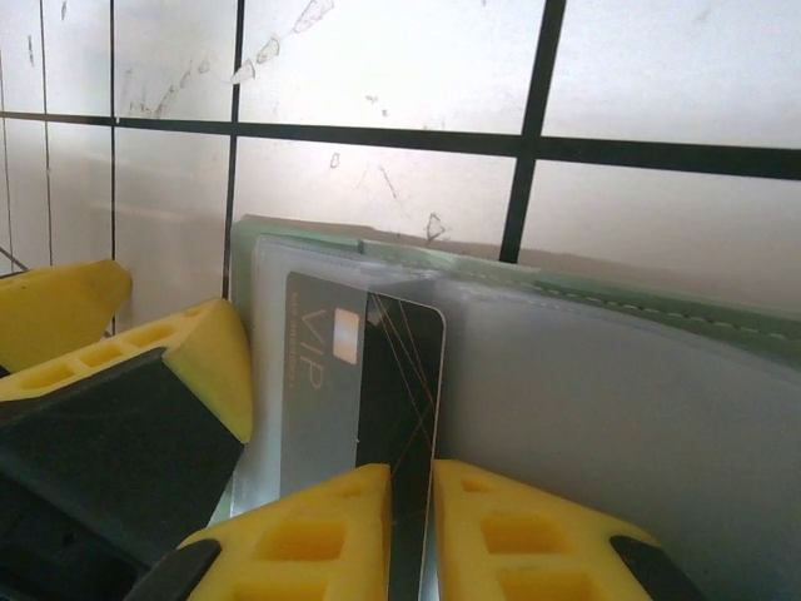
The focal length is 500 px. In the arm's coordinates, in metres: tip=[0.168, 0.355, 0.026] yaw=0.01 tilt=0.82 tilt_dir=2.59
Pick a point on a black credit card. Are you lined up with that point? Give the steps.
Black credit card: at (363, 349)
Where the gripper would land if lowered vertically: (445, 471)
Gap right in the image ≈ -0.022 m
Gap up in the image ≈ 0.023 m
Image right, in the arm's axes = (cos(yaw), sin(yaw)) = (cos(0.01), sin(0.01)) = (1.000, 0.010)
Image up, in the arm's axes = (-sin(yaw), cos(yaw)) = (-0.010, 1.000)
Move = gap right × image right + gap up × image up = -0.022 × (1.000, 0.010) + 0.023 × (-0.010, 1.000) = (-0.022, 0.023) m
Target = tip + move = (0.168, 0.355) + (-0.022, 0.023) = (0.146, 0.378) m
Distance to move = √((-0.022)² + 0.023²) = 0.032 m
Lined up (within 0.02 m)? 0.032 ≥ 0.02, so no
